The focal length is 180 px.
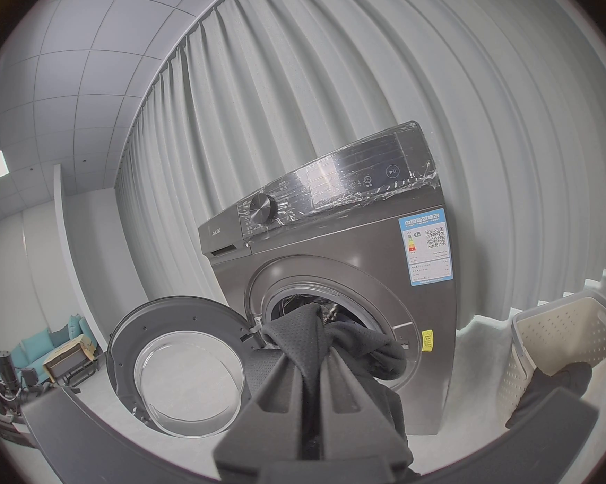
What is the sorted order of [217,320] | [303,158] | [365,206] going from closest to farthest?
1. [365,206]
2. [217,320]
3. [303,158]

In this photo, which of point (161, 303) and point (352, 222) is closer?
point (352, 222)

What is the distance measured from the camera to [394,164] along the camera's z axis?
22.1 centimetres

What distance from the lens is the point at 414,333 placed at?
0.273 meters

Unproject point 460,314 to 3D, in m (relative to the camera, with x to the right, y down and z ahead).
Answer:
(0.764, 0.349, 0.654)

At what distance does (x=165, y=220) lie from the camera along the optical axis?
1.600 m

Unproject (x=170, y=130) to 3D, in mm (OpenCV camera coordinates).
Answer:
(-1224, -1041, 1275)

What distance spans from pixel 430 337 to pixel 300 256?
0.291 m

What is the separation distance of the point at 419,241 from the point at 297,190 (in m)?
0.213

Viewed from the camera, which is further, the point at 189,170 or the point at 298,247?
the point at 189,170

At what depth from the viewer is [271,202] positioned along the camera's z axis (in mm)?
328

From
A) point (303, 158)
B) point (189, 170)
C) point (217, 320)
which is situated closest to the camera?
point (217, 320)

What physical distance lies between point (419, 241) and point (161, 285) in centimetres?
296.1

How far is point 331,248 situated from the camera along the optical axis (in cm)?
30.7

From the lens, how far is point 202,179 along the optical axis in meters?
1.170

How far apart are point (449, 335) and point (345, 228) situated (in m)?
0.272

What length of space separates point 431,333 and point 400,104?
0.852 m

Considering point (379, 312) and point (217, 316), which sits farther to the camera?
point (217, 316)

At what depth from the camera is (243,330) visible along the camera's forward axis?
0.450 meters

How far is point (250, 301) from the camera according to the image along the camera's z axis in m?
0.481

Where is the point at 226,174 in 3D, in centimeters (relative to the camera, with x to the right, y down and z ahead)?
(-49.0, -43.5, 107.3)

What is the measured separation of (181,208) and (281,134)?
1.113 metres

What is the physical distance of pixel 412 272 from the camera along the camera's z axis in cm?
25.0
